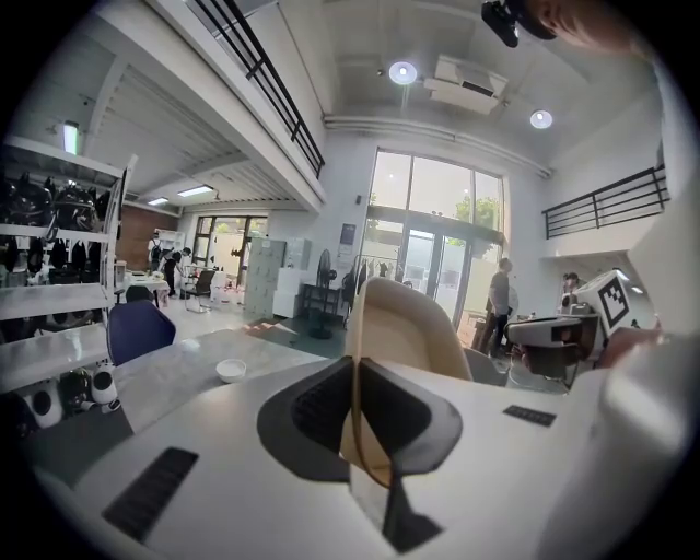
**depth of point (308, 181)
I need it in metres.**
Approx. 2.555 m

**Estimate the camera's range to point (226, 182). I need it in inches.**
Approx. 97.0 in

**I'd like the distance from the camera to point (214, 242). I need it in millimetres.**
Approx. 3944 mm

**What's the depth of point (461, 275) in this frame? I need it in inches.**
Approx. 131.8 in

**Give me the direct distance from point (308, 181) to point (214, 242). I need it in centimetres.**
Approx. 360.7 cm

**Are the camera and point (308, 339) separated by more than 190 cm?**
Yes

